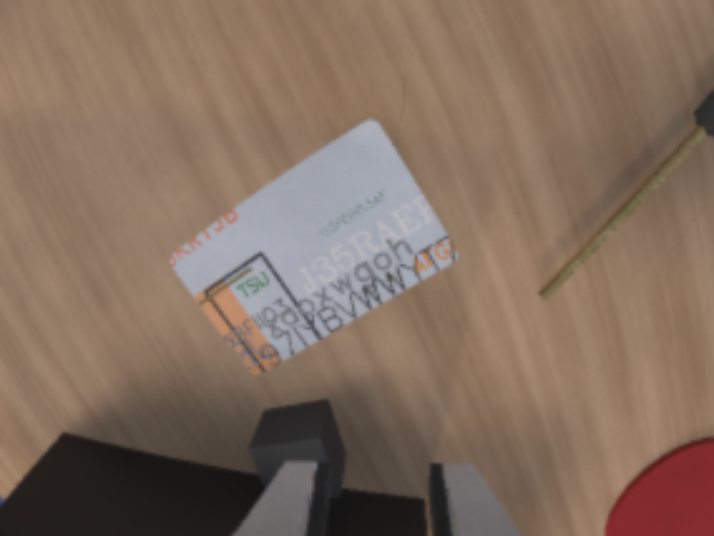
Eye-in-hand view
Q: How far does the hand need to go straight ahead to be even with the card at [315, 250]? [m]
A: Around 0.085 meters
Q: How far left or right should I steer the arm to line up with the box at [154, 529]? [m]
A: Left 0.081 meters
Q: teleop check: sideways distance from claw to the card at [315, 250]? [m]
A: Left 0.022 meters
Q: Figure out whether the coaster at [685, 507] lies left or right of the hand.
A: Right
Q: Distance and direction, both horizontal and vertical, from the gripper's aim to the surface at [378, 74]? [m]
A: Left 0.001 meters, up 0.079 meters
Q: What lateral offset separates the screwdriver at [710, 117] from the gripper's fingertips? [m]
A: Right 0.107 meters
Q: My fingers vs the block at [300, 439]: how far apart, left to right? [m]
A: Left 0.027 meters
